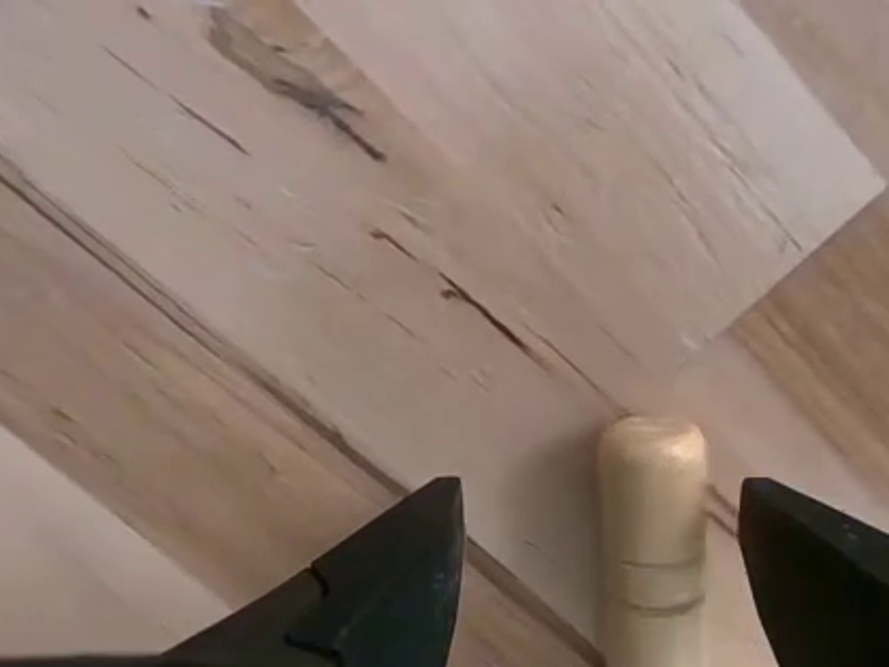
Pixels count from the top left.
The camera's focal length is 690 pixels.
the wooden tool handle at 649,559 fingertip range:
1.0 centimetres
